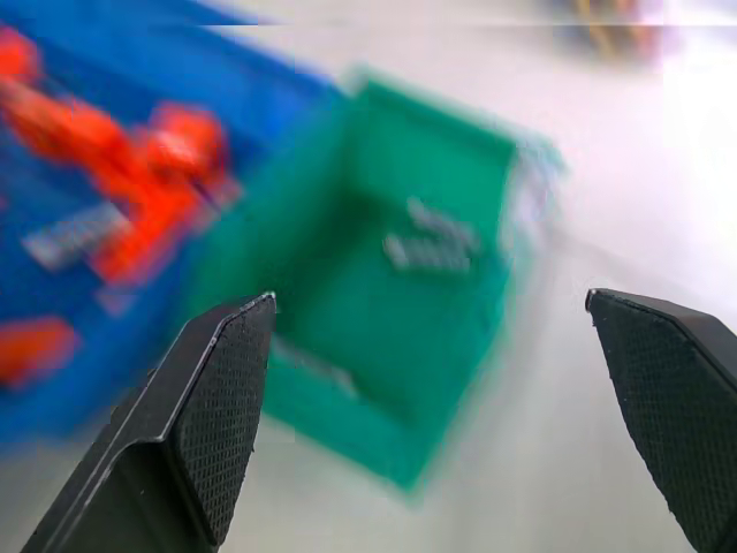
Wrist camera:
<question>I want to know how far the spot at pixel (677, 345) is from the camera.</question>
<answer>0.072 metres</answer>
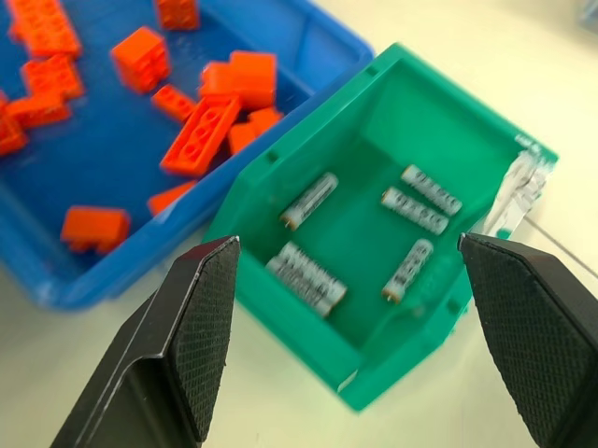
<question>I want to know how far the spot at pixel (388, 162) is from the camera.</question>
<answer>0.291 metres</answer>
